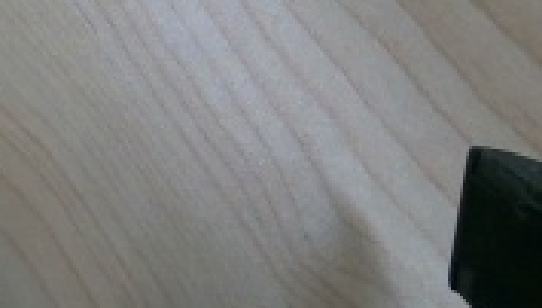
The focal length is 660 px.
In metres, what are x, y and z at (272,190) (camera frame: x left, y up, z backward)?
(0.000, -0.007, -0.136)

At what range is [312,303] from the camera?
0.436ft

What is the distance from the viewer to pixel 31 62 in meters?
0.134

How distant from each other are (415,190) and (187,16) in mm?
59

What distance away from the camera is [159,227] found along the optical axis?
0.131 meters

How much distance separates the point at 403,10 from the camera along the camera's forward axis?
0.486 feet

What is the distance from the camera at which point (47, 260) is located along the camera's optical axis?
127mm

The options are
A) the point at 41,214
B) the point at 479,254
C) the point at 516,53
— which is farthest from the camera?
the point at 516,53

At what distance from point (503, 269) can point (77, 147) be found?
8.3cm

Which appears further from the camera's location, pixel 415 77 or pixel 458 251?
pixel 415 77

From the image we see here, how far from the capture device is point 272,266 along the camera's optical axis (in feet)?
0.437

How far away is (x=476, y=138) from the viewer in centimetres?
14.5

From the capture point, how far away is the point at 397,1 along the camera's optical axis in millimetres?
148

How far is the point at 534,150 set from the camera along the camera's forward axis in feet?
0.479

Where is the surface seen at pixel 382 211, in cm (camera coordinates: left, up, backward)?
(-2.2, -1.2, -13.9)

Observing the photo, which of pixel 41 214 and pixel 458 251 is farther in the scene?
pixel 41 214

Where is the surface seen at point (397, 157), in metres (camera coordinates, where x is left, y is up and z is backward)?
(-0.025, -0.001, -0.142)

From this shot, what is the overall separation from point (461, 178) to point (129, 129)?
0.225 feet

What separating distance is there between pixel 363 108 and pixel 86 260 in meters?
0.065

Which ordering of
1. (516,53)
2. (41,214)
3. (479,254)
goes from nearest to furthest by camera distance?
(479,254), (41,214), (516,53)

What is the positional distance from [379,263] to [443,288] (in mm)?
13

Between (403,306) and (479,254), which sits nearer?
(479,254)

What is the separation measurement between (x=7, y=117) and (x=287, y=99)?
2.30 inches
